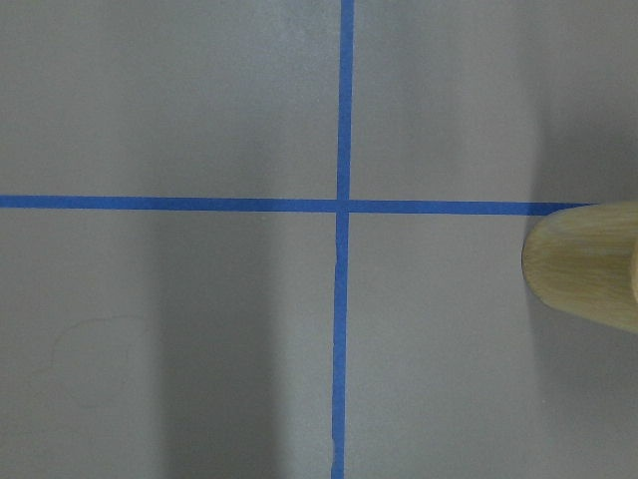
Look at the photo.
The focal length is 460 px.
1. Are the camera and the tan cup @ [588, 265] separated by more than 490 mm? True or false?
False.
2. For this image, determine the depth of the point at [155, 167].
365 mm.
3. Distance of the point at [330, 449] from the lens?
365 mm.
